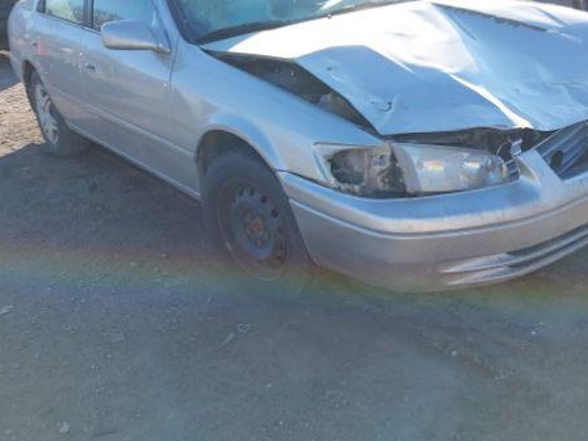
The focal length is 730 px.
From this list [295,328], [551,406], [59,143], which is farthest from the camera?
[59,143]

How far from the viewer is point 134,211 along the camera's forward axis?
4744 mm

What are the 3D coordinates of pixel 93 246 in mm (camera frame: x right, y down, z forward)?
(-1190, 152, 4350)

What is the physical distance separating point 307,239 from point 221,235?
684 mm

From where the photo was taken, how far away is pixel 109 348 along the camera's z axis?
3332mm

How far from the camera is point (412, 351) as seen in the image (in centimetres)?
306

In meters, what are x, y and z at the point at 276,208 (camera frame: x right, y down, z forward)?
(-0.08, -0.06, 3.21)

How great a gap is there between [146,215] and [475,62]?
7.85ft

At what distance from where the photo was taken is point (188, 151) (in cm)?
371

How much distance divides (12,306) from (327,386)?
1.85m

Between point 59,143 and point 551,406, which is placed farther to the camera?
point 59,143

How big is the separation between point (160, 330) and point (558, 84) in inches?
82.4

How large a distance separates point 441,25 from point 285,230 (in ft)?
4.34

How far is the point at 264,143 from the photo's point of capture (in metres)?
3.10

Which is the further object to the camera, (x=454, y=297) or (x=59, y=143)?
(x=59, y=143)

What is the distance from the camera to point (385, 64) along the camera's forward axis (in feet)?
10.1

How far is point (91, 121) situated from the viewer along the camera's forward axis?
4.83 metres

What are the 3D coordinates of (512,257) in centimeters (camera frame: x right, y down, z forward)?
(85, 14, 282)

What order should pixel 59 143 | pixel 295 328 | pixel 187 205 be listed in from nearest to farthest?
pixel 295 328 → pixel 187 205 → pixel 59 143

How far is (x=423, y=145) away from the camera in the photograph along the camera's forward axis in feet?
9.12

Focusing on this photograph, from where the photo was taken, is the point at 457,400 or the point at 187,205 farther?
the point at 187,205

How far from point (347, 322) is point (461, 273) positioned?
27.2 inches

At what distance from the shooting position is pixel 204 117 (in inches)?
136
